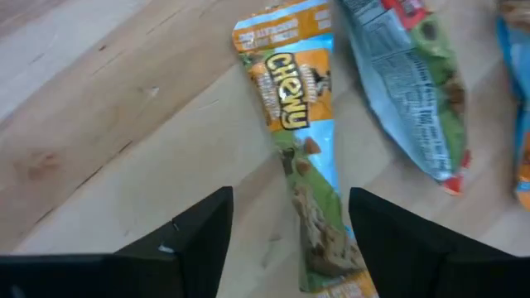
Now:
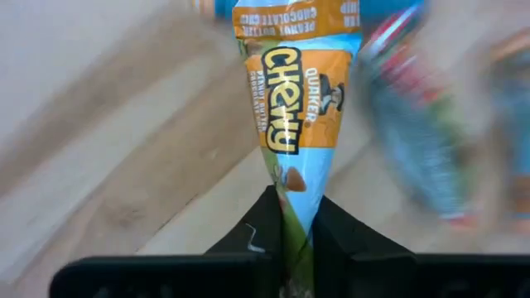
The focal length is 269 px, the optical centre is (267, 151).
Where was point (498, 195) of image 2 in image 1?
[495, 156]
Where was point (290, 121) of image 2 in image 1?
moved
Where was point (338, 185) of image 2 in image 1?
hidden
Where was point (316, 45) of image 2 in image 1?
moved
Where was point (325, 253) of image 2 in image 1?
on the gripper
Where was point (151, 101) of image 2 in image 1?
[72, 15]
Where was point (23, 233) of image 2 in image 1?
out of view
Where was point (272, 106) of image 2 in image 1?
moved
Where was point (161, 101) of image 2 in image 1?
[86, 16]
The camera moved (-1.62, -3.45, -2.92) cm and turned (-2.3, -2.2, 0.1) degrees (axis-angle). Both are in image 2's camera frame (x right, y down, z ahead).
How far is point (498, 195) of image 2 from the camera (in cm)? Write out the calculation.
In image 1: (495, 156)
Lens distortion: small
With the camera's turn undone = (495, 156) rotated by (2.3, 2.2, -0.1) degrees = (513, 145)
Parallax in y = 145 - 195 = -50 px
Pixels from centre = 145 - 151 = -6 px
Depth = (focal length * move down - pixels from centre * move ahead) / parallax = (269 * (-3.45) - (-6) * (-2.92)) / (-50) = (-928.05 - 17.52) / (-50) = -945.57 / (-50) = 18.9 cm
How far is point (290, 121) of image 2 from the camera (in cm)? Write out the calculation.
In image 1: it moved, so can't triangulate
Estimated depth ~ 7.3 cm
